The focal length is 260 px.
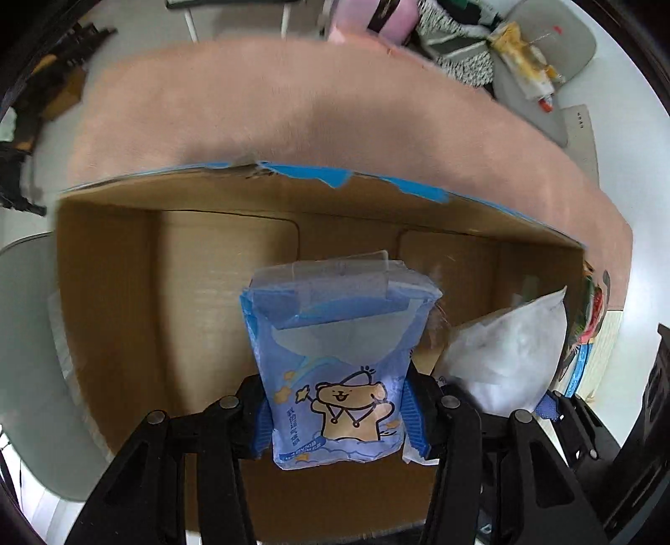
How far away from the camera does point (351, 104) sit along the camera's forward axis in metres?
0.179

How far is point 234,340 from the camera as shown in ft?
0.648

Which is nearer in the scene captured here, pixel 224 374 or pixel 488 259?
pixel 224 374

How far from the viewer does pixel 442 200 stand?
0.310 feet

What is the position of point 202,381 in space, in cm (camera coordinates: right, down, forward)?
(-12.1, 8.7, 19.7)

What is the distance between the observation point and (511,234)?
0.159 metres

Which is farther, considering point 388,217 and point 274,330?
point 388,217

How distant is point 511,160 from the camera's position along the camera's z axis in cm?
22.0

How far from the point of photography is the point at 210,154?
168 millimetres

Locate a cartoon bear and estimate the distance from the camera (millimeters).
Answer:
(349, 412), 96 millimeters

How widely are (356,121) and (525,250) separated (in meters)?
0.192

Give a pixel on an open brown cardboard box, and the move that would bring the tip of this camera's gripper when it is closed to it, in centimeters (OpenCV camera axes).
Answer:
(201,273), offset (-10.6, -4.4, 5.0)

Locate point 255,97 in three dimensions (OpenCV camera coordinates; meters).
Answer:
(-0.067, -0.155, 0.162)

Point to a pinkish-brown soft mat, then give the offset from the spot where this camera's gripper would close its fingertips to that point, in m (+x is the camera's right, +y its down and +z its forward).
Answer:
(292,109), offset (-0.036, -0.177, 0.041)

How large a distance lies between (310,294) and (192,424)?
0.203ft

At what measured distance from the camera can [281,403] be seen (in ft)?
0.289

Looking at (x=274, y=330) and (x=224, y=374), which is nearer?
(x=274, y=330)

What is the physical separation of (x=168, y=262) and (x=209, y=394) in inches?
4.86

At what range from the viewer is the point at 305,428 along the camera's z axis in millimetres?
94

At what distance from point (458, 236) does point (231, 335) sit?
0.219m
